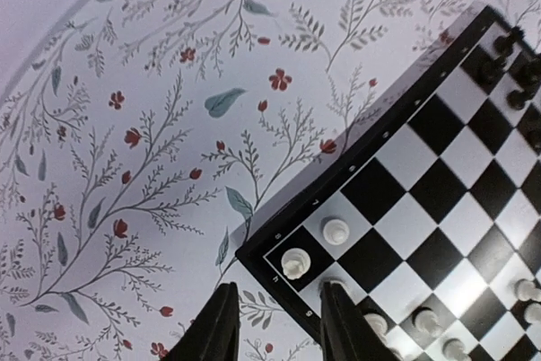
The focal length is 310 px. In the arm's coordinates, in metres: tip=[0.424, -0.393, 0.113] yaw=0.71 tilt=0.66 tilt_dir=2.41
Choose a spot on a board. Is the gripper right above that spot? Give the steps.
Board: at (454, 207)
Spot straight below the gripper: (294, 256)
Error right in the picture ~ 0.107 m
Error up in the picture ~ 0.026 m
Picture right, in the arm's axes = (cos(yaw), sin(yaw)) = (cos(0.71), sin(0.71)) = (0.758, 0.652)
Picture up, in the arm's axes = (-sin(yaw), cos(yaw)) = (-0.652, 0.758)
Move = error right * picture right + error up * picture up = 0.107 * (0.758, 0.652) + 0.026 * (-0.652, 0.758) = (0.064, 0.089) m
Target = tip + move = (0.424, -0.393) + (0.064, 0.089) = (0.488, -0.304) m
Length of the move = sqrt(0.064**2 + 0.089**2) = 0.110 m
Lined up (within 0.02 m)? 0.110 >= 0.02, so no
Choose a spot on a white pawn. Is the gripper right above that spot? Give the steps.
White pawn: at (526, 289)
Spot straight below the gripper: (294, 256)
Error right in the picture ~ 0.168 m
Error up in the picture ~ -0.040 m
Picture right, in the arm's axes = (cos(yaw), sin(yaw)) = (cos(0.71), sin(0.71)) = (0.758, 0.652)
Picture up, in the arm's axes = (-sin(yaw), cos(yaw)) = (-0.652, 0.758)
Move = error right * picture right + error up * picture up = 0.168 * (0.758, 0.652) + (-0.040) * (-0.652, 0.758) = (0.153, 0.079) m
Target = tip + move = (0.424, -0.393) + (0.153, 0.079) = (0.577, -0.314) m
Length of the move = sqrt(0.153**2 + 0.079**2) = 0.172 m
Lined up (within 0.02 m)? 0.172 >= 0.02, so no
